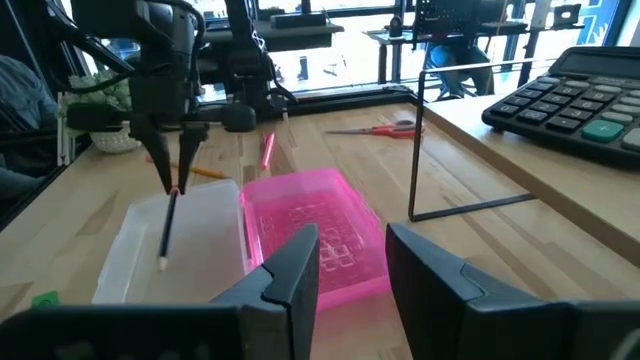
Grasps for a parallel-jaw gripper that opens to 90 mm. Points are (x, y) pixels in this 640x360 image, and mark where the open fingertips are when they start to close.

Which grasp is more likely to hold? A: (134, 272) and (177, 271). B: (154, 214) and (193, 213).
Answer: B

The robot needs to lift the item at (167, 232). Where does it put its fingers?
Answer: [[154, 216], [184, 220]]

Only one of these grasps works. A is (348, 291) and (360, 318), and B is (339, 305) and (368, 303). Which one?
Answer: A

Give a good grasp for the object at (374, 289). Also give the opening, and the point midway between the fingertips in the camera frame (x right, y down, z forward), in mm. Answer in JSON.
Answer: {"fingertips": [[319, 318], [389, 295]], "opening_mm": 69, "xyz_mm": [28, 111, 288]}

